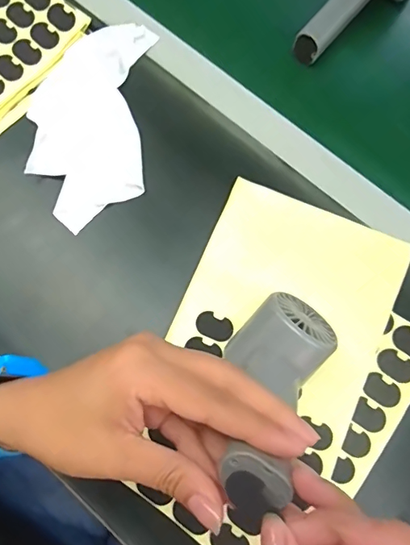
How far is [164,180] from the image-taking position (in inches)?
15.18

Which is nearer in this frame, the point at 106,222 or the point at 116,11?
the point at 106,222

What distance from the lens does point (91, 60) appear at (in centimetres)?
39.5

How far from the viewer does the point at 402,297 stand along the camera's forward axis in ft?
1.208

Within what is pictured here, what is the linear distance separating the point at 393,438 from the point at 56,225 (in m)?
0.309

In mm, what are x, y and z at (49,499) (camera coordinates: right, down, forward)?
(-152, 221, 433)

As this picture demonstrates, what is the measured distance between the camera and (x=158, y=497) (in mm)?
325

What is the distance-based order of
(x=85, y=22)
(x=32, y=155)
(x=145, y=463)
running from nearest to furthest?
(x=145, y=463)
(x=32, y=155)
(x=85, y=22)

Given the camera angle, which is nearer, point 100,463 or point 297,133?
point 100,463

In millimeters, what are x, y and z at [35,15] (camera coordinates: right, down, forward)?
(-154, -232, 408)

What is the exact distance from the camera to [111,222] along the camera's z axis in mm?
378

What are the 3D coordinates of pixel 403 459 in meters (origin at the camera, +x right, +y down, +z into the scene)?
(0.144, 0.137, 0.348)

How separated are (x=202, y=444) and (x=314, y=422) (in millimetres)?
147

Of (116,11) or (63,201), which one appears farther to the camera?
(116,11)

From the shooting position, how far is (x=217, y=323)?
1.173 ft

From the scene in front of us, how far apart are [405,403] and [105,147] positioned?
0.311 metres

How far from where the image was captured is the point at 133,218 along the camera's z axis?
380 mm

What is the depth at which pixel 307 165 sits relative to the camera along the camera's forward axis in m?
0.399

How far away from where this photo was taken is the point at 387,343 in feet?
1.200

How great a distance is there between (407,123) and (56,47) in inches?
23.49

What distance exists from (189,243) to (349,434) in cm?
18.7

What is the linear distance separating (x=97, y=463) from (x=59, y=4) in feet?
1.283

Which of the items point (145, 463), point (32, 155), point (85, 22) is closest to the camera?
point (145, 463)
